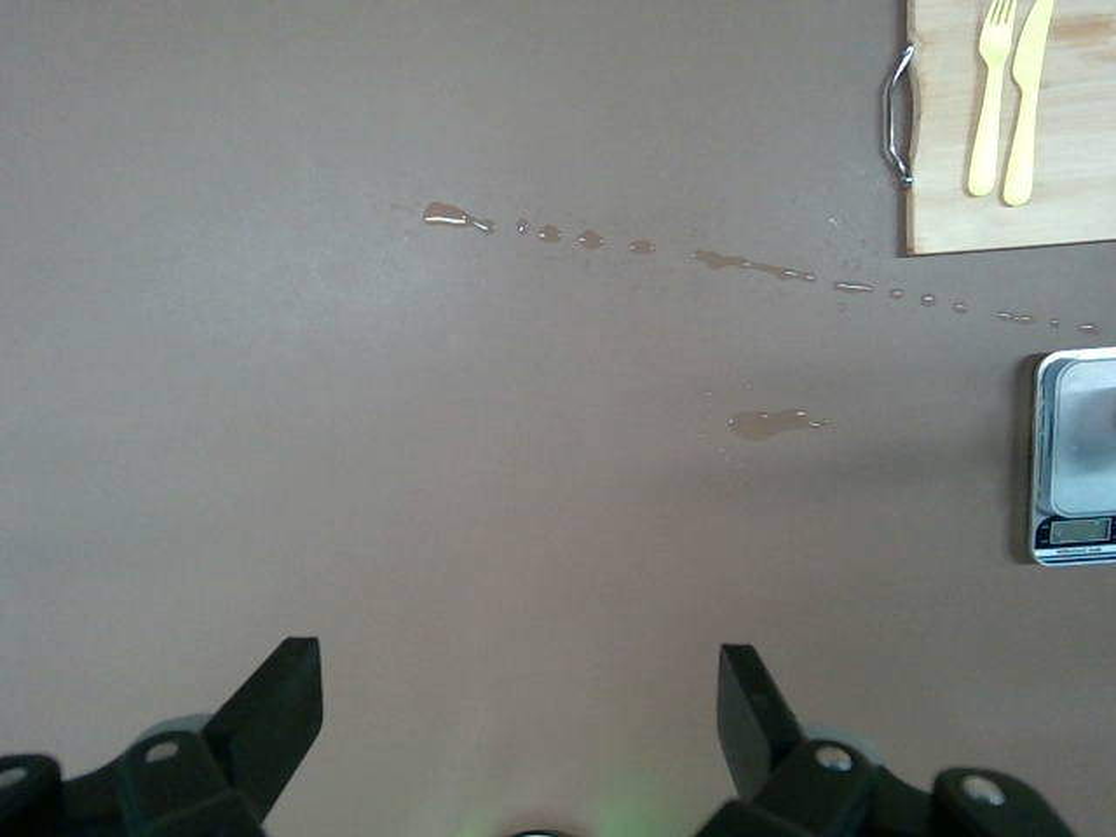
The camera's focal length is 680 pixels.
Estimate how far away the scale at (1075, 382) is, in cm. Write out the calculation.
Physical size ~ 20.2 cm
Edges: (1072, 351), (1072, 564)
Apparent size = 564 - 351 = 213 px
Depth = focal length * physical size / apparent size = 680 * 20.2 / 213 = 64.5 cm
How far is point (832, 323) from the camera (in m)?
0.617
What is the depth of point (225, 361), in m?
0.630
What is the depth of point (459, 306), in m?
0.619
